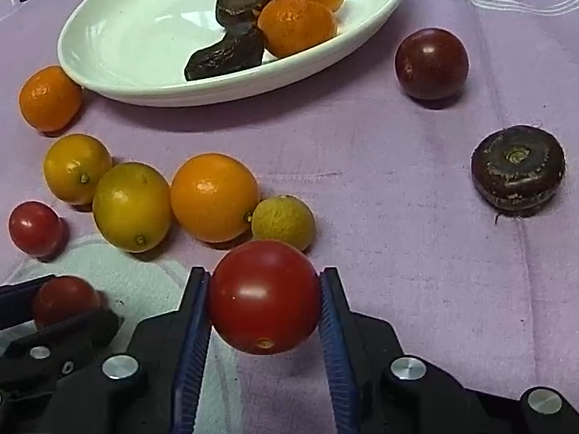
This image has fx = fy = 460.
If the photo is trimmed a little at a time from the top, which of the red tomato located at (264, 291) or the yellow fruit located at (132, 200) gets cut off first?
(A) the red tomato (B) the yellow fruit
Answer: B
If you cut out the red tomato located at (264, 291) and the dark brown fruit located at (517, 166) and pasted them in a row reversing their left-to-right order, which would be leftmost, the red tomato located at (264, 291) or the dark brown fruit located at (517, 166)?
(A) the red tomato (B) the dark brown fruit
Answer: B
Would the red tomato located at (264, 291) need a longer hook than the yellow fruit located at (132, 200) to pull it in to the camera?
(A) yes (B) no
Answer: B
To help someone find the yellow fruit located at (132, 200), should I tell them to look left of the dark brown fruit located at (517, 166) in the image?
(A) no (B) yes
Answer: B
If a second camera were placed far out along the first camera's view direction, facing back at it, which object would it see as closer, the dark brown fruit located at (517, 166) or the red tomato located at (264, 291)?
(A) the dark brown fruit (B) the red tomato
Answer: A
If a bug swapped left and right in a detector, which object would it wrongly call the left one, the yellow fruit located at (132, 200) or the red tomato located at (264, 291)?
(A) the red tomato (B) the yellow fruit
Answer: A
